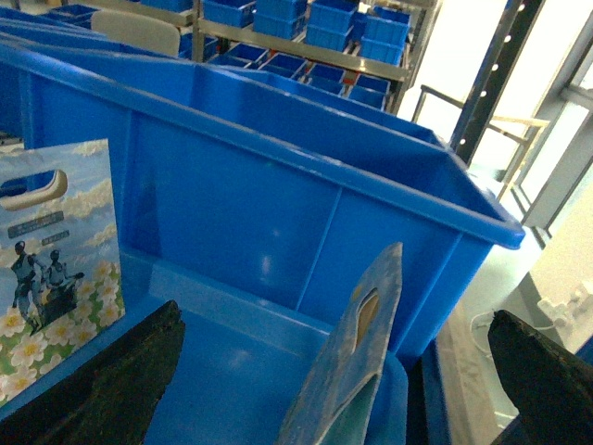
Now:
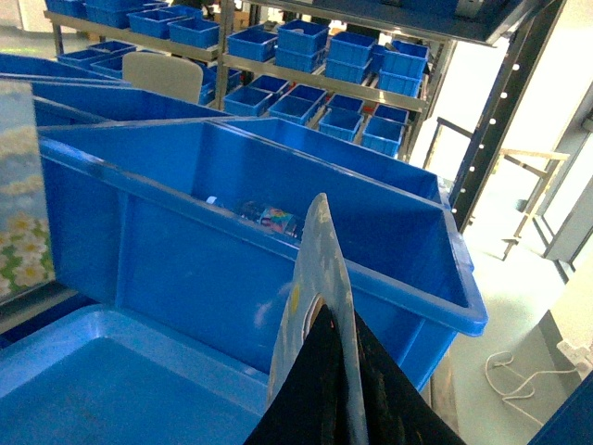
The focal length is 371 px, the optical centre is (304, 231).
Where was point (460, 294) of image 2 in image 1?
[492, 212]
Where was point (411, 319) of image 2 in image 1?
[446, 236]
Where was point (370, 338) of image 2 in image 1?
on the gripper
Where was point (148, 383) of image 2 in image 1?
hidden
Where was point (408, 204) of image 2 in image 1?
[411, 149]
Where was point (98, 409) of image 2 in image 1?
hidden
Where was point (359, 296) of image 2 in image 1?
[390, 212]
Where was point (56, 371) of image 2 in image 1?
hidden
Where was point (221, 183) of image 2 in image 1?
hidden
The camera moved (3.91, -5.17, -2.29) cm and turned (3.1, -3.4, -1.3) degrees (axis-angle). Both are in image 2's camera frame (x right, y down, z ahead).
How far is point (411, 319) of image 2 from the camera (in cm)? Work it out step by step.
In image 1: (446, 236)
Lens distortion: small
Corrected for the turn = (446, 236) rotated by (-3.1, 3.4, 1.3) degrees = (472, 260)
Disparity in x = 472 - 411 = 61 px
Pixels from centre = 472 - 304 = 168 px
Depth = (focal length * move right - pixels from centre * move ahead) / disparity = (371 * 3.91 - 168 * (-2.29)) / 61 = (1450.61 - (-384.72)) / 61 = 1835.33 / 61 = 30.1 cm
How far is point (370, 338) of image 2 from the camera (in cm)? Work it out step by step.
In image 1: it moves with the camera, so can't triangulate
Estimated depth: about 8.0 cm
